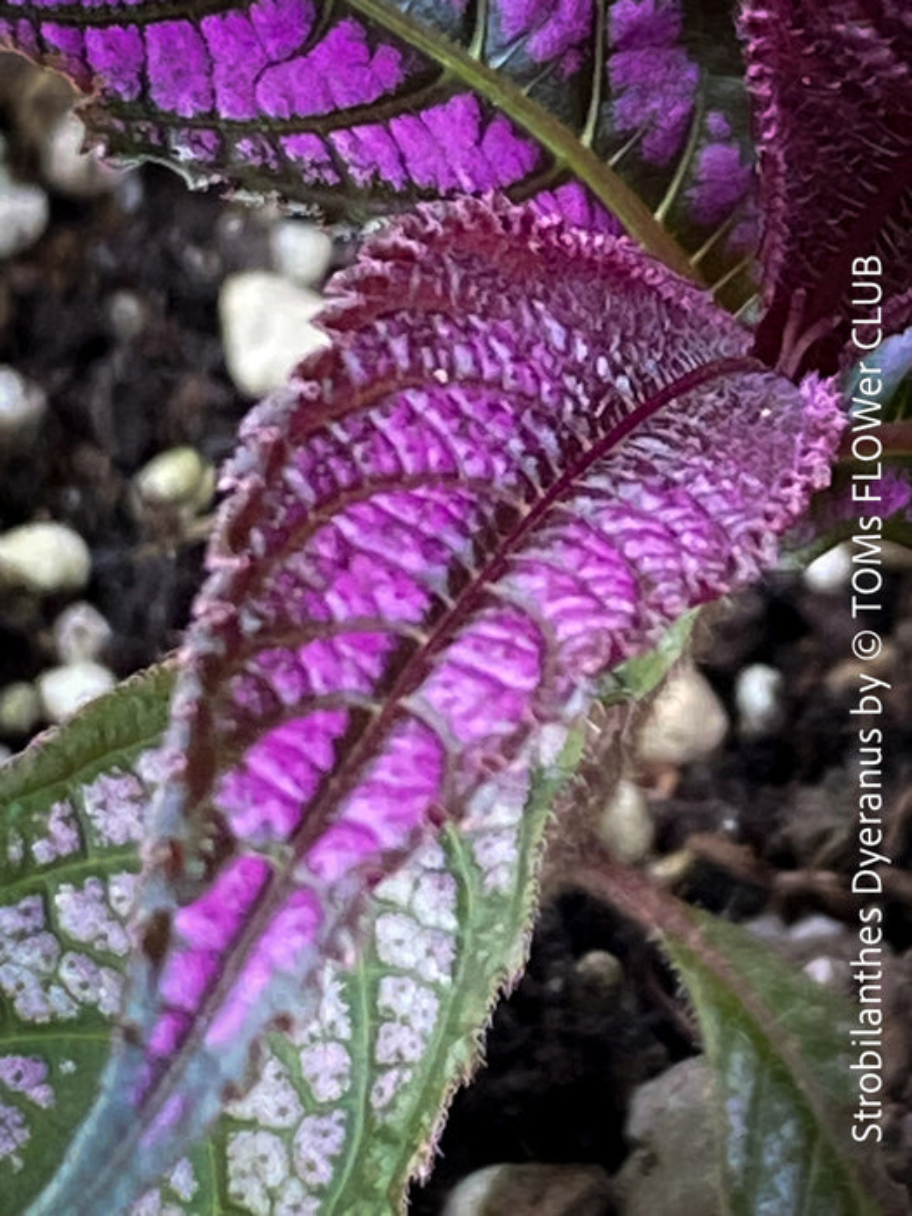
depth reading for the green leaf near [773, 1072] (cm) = 15.6
